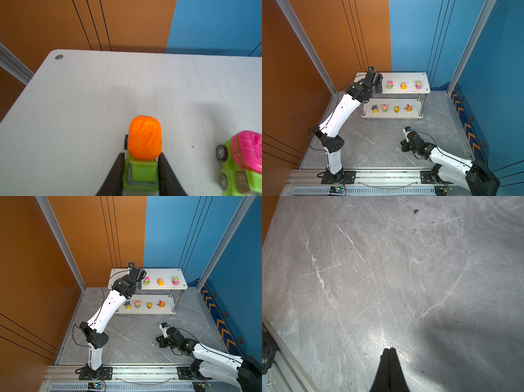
How far left or right, up or down, and forward or back must the fingertips move to reach the pink-topped green car at (252, 152)? Report lengths in centimetres.
Answer:
8.4 to the right, 1.6 up, 0.7 back
